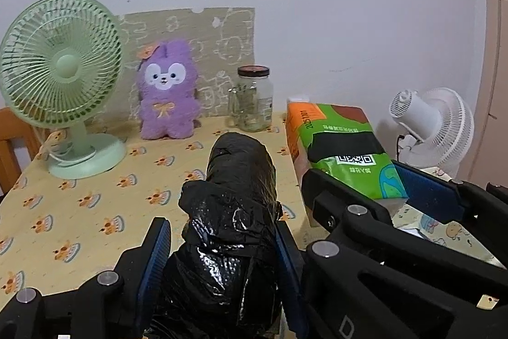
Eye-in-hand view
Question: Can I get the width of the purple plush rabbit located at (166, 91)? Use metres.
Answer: 0.122 m

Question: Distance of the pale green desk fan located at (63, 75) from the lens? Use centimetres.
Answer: 35.5 cm

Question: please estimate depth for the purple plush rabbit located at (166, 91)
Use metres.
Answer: 0.575 m

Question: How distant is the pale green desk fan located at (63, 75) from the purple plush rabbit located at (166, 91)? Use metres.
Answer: 0.249 m

